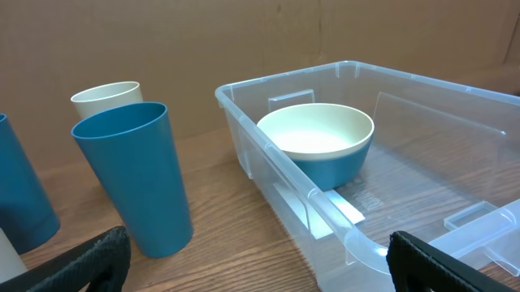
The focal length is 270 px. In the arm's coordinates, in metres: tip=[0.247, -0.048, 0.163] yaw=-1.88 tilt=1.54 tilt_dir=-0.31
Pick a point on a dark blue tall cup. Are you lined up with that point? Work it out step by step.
Dark blue tall cup: at (123, 138)
Spot straight below the gripper: below the picture
Gap right in the picture: about -0.121 m
Gap up in the picture: about 0.138 m
Picture right, in the arm's axes = (cos(yaw), sin(yaw)) = (cos(-1.88), sin(-1.88)) = (-0.304, -0.953)
Picture up, in the arm's axes = (-sin(yaw), cos(yaw)) = (0.953, -0.304)
Move = gap right * picture right + gap up * picture up = -0.121 * (-0.304, -0.953) + 0.138 * (0.953, -0.304) = (0.168, 0.073) m
Target = tip + move = (0.247, -0.048) + (0.168, 0.073) = (0.415, 0.025) m
Length of the move = sqrt(0.168^2 + 0.073^2) = 0.183 m
Lined up (within 0.02 m)? 0.183 >= 0.02, so no
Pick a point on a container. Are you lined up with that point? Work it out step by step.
Container: at (434, 187)
Spot straight below the gripper: below the picture
Gap right in the picture: about 0.226 m
Gap up in the picture: about 0.225 m
Picture right, in the arm's axes = (cos(yaw), sin(yaw)) = (cos(-1.88), sin(-1.88)) = (-0.304, -0.953)
Picture up, in the arm's axes = (-sin(yaw), cos(yaw)) = (0.953, -0.304)
Move = gap right * picture right + gap up * picture up = 0.226 * (-0.304, -0.953) + 0.225 * (0.953, -0.304) = (0.146, -0.284) m
Target = tip + move = (0.247, -0.048) + (0.146, -0.284) = (0.393, -0.332) m
Length of the move = sqrt(0.146^2 + (-0.284)^2) = 0.319 m
Lined up (within 0.02 m)? 0.319 >= 0.02, so no
